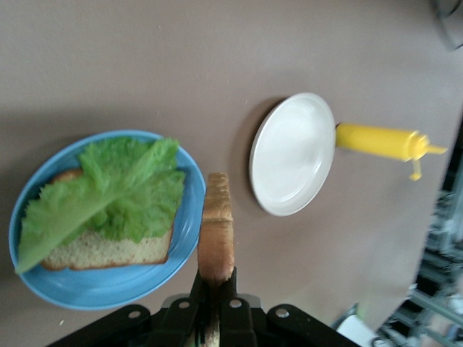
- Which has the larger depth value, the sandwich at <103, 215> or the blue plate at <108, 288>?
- The blue plate
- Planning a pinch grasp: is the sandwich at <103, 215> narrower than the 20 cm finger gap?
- Yes
